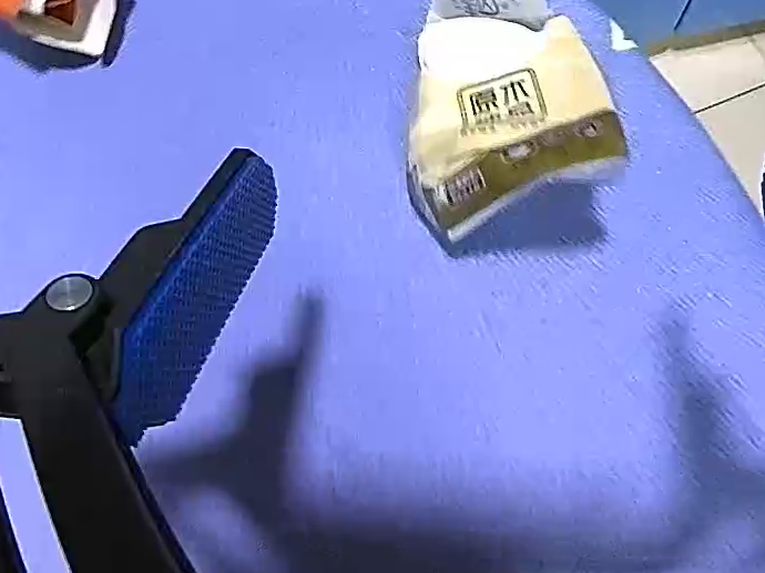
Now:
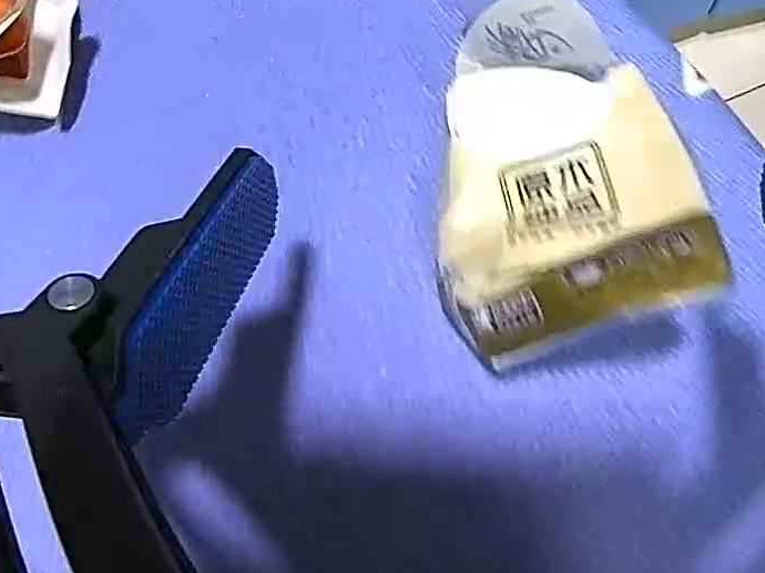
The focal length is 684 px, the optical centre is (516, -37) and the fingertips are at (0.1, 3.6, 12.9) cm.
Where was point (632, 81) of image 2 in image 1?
[564, 28]
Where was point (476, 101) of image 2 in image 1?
[440, 42]
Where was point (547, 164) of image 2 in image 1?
[494, 84]
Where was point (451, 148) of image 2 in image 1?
[421, 78]
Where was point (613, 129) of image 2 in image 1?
[547, 60]
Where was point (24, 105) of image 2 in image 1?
[74, 44]
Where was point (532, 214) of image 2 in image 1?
[481, 119]
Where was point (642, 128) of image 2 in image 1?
[570, 60]
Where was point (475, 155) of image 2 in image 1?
[439, 82]
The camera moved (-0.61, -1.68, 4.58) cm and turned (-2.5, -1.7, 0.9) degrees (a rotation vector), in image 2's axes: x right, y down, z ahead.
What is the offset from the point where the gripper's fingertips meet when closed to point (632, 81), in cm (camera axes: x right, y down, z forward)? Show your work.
Match in image 1: (564, 28)
Lens distortion: small
With the camera's turn undone = (564, 28) rotated by (2.5, 1.7, -0.9) degrees = (585, -3)
Shift in y = -3 - 81 = -84 px
Pixels from centre = -3 - (-37) = 34 px
Depth = (focal length * move down - pixels from centre * move ahead) / shift = (684 * (-1.68) - 34 * 4.58) / (-84) = (-1149.12 - 155.72) / (-84) = -1304.84 / (-84) = 15.5 cm
Right of the camera = (x - centre x) * depth / focal length = (632 - 516) * 15.5 / 684 = 2.6 cm
Down from the camera = (y - centre y) * depth / focal length = (81 - (-37)) * 15.5 / 684 = 2.7 cm
Offset = (right, down, depth) - fingertips = (2.6, 2.7, 15.5) - (0.1, 3.6, 12.9) = (2.5, -0.9, 2.6) cm
Between the fingers? no
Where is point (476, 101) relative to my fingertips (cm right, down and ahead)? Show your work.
Match in image 1: (440, 42)
Lens distortion: small
With the camera's turn undone = (440, 42) rotated by (2.5, 1.7, -0.9) degrees = (462, 13)
Shift in y = 13 - 101 = -88 px
Pixels from centre = 13 - (-37) = 50 px
Depth = (focal length * move down - pixels from centre * move ahead) / shift = (684 * (-1.68) - 50 * 4.58) / (-88) = (-1149.12 - 229) / (-88) = -1378.12 / (-88) = 15.7 cm
Right of the camera = (x - centre x) * depth / focal length = (476 - 516) * 15.7 / 684 = -0.9 cm
Down from the camera = (y - centre y) * depth / focal length = (101 - (-37)) * 15.7 / 684 = 3.2 cm
Offset = (right, down, depth) - fingertips = (-0.9, 3.2, 15.7) - (0.1, 3.6, 12.9) = (-1.0, -0.4, 2.8) cm
Between the fingers? no
